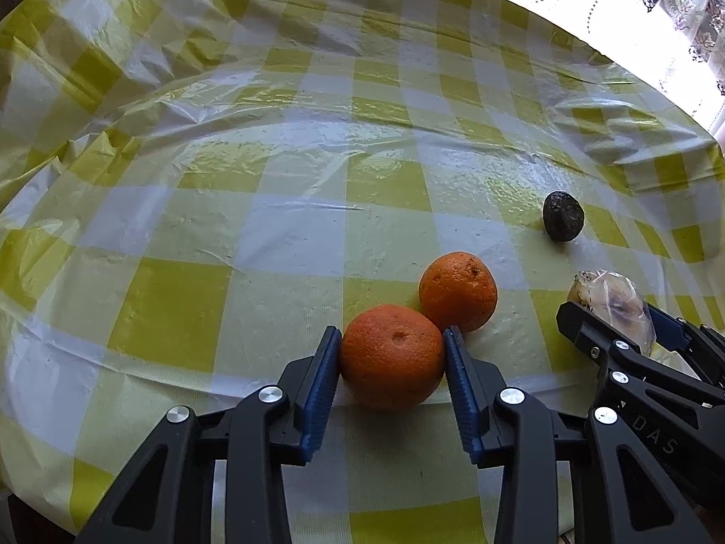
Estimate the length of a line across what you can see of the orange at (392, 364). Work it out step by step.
Actual size ≈ 3.9 cm
Edge pixels: (392, 304), (392, 410)
Apparent size = 410 - 304 = 106 px
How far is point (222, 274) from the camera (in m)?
0.14
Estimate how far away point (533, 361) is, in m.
0.16
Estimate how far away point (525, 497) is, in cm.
4.2
